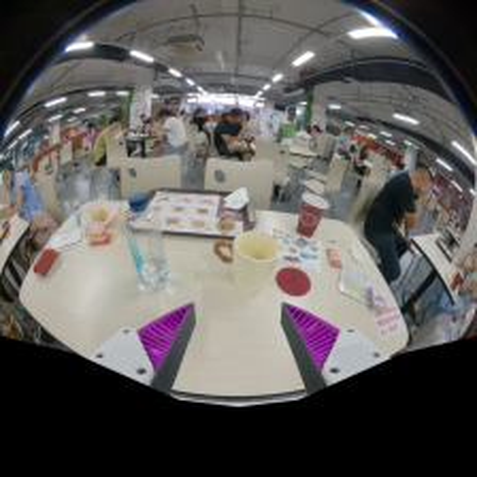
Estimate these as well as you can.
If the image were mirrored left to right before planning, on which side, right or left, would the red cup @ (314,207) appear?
left

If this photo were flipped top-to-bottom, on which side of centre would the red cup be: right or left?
right

